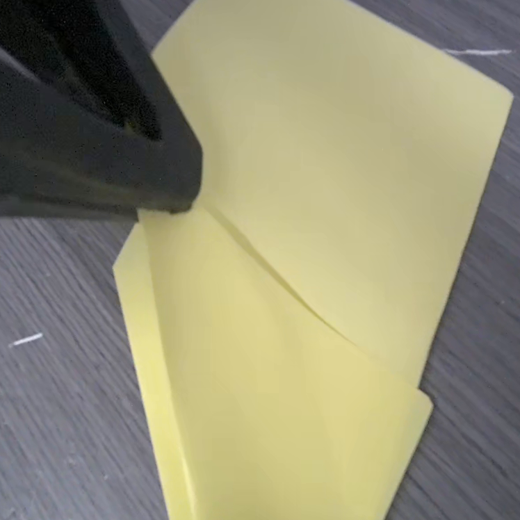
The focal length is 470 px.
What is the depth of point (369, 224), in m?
0.137
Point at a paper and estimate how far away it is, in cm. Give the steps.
Pixel: (286, 290)
Opposite edges: (123, 309), (415, 385)
Span in pixels = sqrt((415 - 123)^2 + (385 - 309)^2) = 302 px
Real span: about 8.6 cm
Distance = focal length * real span / span in pixels = 470 * 8.6 / 302 = 13.4 cm
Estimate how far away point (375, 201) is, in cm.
13.9
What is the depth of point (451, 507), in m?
0.113
